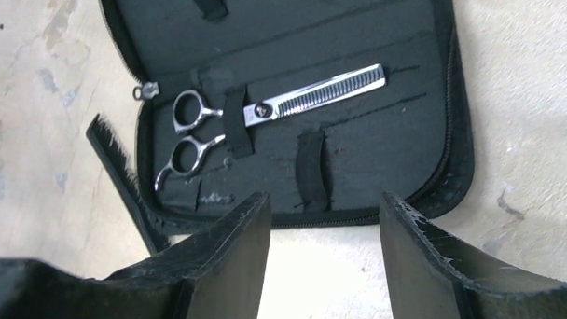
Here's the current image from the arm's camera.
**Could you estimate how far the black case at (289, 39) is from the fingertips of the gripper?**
0.110 metres.

